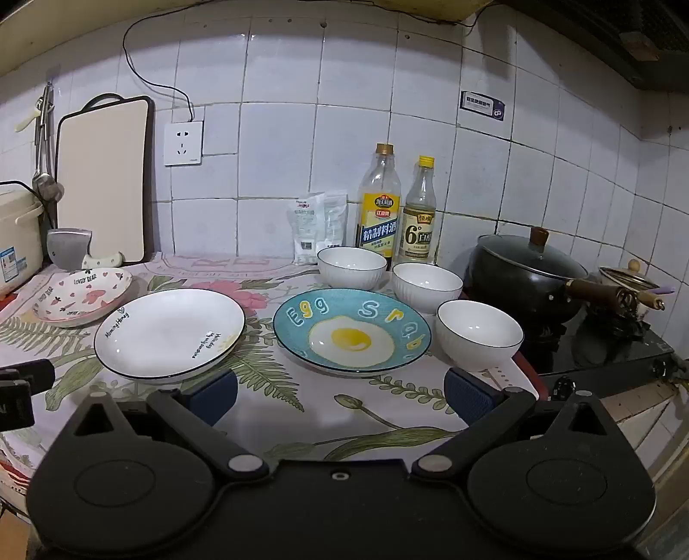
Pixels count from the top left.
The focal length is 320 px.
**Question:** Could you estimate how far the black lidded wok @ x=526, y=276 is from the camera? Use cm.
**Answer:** I'd say 47.8 centimetres.

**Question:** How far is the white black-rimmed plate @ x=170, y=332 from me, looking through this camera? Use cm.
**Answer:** The camera is 38.4 centimetres from the white black-rimmed plate @ x=170, y=332.

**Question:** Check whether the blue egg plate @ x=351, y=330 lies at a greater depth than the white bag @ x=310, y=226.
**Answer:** no

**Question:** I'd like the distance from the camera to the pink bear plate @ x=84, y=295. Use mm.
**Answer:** About 444 millimetres from the camera.

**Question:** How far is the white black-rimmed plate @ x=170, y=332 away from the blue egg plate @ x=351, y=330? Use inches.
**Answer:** The distance is about 9.7 inches.

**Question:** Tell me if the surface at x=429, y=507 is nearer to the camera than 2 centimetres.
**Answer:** no

